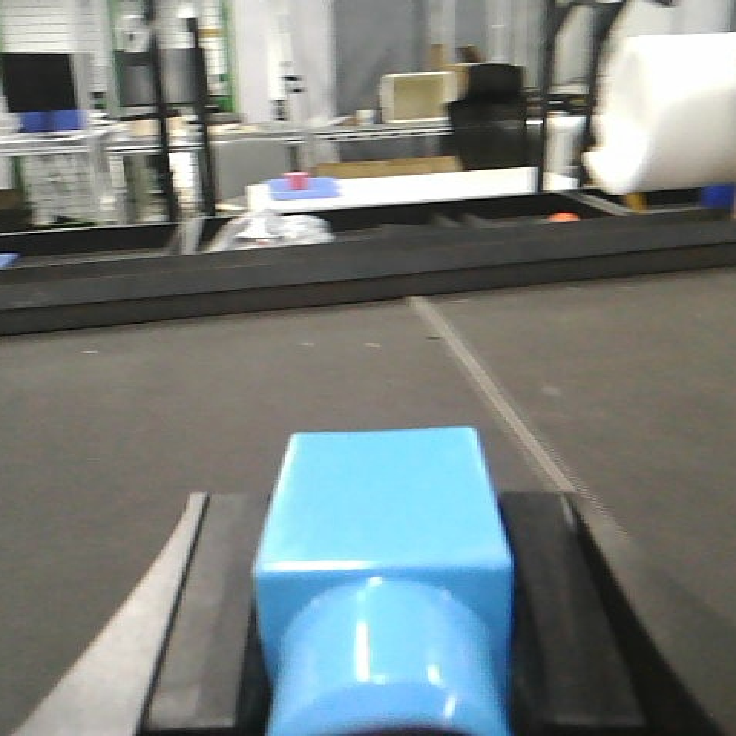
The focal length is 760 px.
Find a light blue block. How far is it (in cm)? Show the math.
Position in the image: (384, 560)
Endpoints: (255, 581), (511, 581)
Size in the image = 511 − 255 = 256 px
Actual size ≈ 2.9 cm
Depth = focal length × actual size ÷ size in the image = 760 × 2.9 ÷ 256 = 8.6 cm
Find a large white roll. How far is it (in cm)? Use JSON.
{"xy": [673, 123], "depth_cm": 175.0}
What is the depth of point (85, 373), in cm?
96.9
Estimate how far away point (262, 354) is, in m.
1.005
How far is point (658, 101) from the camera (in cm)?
174.9
